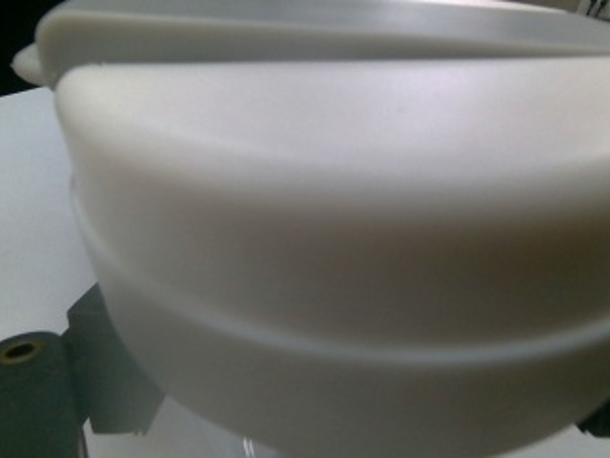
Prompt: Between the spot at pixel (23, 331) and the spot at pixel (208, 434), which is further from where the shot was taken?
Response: The spot at pixel (23, 331).

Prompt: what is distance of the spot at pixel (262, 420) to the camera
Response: 6.3 centimeters.

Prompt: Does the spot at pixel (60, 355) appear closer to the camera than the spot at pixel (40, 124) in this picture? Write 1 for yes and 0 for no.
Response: 1

